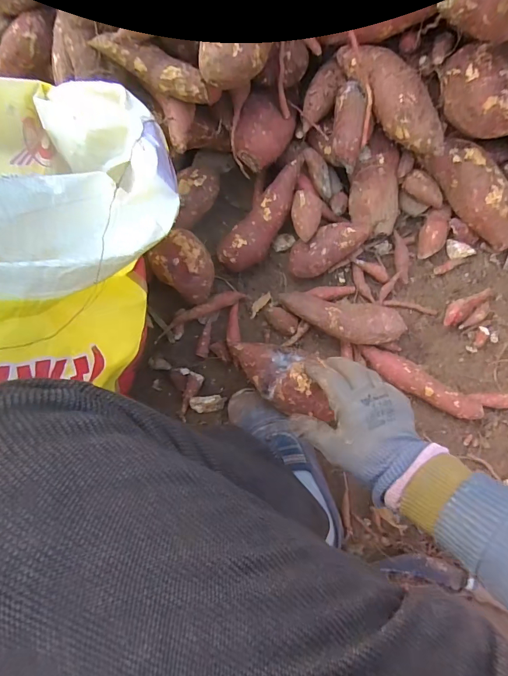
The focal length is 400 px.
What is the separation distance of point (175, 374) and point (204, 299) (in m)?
0.119

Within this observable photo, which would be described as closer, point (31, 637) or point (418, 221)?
point (31, 637)

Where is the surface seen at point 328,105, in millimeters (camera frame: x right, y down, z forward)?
(91, -282, 481)

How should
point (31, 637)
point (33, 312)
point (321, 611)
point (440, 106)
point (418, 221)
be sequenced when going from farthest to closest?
point (418, 221) > point (440, 106) > point (33, 312) > point (321, 611) > point (31, 637)

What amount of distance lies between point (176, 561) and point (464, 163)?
1.705 feet

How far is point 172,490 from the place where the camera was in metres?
0.171

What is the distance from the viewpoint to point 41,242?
0.251m

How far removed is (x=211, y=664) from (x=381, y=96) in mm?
514

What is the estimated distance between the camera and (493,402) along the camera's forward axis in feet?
1.755

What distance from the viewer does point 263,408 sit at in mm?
536

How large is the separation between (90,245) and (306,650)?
10.63 inches

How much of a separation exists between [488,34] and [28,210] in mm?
417

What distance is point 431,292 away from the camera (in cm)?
55.9

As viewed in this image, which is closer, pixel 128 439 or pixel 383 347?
pixel 128 439

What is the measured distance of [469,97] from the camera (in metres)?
0.423

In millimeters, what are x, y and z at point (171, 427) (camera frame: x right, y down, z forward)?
(-46, 50, 219)

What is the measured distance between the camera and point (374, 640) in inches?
7.08

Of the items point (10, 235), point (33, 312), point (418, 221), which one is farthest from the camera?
point (418, 221)

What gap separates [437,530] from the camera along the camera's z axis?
32.0 centimetres

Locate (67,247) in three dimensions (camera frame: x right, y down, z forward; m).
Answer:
(-0.127, -0.061, 0.269)

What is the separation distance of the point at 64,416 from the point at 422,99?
1.560 feet

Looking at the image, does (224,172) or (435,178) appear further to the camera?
(224,172)

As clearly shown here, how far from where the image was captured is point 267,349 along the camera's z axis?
511mm
